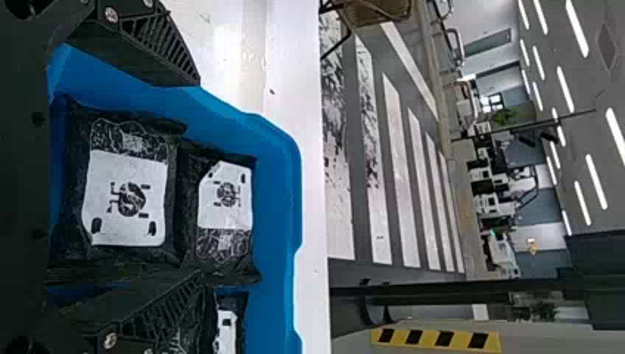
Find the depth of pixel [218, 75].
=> Approximately 388 millimeters
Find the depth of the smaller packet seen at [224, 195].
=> Approximately 304 millimeters
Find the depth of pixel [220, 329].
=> Approximately 285 millimeters
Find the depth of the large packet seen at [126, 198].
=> Approximately 230 millimeters
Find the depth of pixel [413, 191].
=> Approximately 3945 millimeters
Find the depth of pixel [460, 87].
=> Approximately 7016 millimeters
